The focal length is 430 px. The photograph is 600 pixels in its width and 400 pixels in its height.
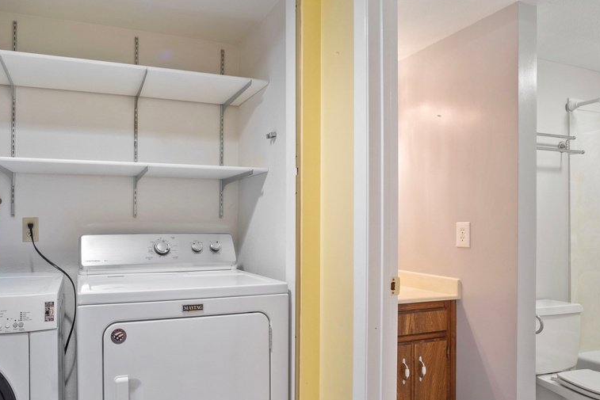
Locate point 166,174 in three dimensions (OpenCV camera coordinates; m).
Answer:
(-0.69, -0.13, 2.10)

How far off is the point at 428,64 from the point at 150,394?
2427mm

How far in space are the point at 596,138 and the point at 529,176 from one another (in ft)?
4.37

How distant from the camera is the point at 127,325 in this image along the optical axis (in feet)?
4.36

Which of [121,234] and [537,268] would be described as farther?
[537,268]

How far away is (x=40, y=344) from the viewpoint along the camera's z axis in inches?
49.2

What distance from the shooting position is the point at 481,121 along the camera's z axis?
2.43 meters

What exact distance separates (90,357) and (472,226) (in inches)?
78.6

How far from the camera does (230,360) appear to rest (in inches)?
58.7

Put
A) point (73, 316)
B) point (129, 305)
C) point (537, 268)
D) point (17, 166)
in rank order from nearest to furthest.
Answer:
point (129, 305)
point (17, 166)
point (73, 316)
point (537, 268)

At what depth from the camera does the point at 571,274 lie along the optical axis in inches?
120

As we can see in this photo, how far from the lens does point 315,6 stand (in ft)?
5.64

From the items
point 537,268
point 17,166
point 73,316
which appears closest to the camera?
point 17,166

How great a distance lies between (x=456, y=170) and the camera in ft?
8.42

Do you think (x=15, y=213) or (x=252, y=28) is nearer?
(x=15, y=213)

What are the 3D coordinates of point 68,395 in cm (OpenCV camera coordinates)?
(-116, 98, 193)

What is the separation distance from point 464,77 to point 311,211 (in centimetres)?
141

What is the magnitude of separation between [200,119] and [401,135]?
1389mm

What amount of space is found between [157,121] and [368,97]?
1254 mm

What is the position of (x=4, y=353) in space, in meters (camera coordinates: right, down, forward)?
(-0.93, 0.49, 1.19)

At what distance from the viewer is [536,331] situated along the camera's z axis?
2.49 meters

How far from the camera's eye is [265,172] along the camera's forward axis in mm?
1944

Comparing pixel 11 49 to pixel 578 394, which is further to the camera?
pixel 578 394
